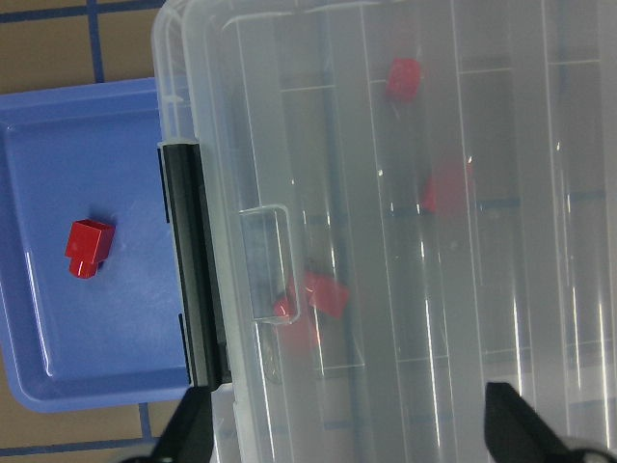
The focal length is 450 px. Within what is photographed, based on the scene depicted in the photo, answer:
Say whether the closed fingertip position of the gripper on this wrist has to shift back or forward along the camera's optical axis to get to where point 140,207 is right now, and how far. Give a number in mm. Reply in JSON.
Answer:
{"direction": "forward", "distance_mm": 319}

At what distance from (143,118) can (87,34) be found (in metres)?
0.103

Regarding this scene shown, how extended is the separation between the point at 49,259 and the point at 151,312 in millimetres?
124

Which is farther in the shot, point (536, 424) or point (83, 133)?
point (83, 133)

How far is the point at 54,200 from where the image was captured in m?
0.478

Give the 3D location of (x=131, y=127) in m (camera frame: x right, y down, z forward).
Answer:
(-0.191, -0.109, 0.471)

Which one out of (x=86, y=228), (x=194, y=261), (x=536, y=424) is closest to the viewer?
(x=536, y=424)

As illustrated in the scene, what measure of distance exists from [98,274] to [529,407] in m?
0.466

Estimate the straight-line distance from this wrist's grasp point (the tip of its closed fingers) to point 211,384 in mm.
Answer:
156

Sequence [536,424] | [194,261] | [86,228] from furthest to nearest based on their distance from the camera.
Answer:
1. [86,228]
2. [194,261]
3. [536,424]

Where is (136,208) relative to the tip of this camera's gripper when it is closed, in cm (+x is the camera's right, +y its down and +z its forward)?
(-20.2, -8.2, 31.9)

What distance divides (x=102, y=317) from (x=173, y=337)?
8.0cm

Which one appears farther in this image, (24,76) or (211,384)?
(24,76)

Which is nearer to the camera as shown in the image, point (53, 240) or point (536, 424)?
point (536, 424)

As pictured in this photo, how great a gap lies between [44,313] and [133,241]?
128 mm

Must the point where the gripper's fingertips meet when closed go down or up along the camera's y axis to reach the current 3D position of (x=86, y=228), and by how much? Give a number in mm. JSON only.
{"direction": "up", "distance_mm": 61}

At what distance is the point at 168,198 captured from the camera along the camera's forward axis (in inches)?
10.99

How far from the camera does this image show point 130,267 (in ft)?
1.596

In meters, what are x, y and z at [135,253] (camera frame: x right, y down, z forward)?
(-0.193, 0.025, 0.485)

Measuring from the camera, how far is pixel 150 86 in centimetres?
44.3

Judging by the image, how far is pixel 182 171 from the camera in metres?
0.277

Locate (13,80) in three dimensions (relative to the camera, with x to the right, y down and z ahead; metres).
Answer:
(-0.315, -0.158, 0.466)

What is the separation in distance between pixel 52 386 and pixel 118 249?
17.1cm

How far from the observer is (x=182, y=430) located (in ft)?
0.386

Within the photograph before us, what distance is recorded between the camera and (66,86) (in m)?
0.467

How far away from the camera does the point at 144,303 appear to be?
491mm

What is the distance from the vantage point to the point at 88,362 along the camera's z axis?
1.632 ft
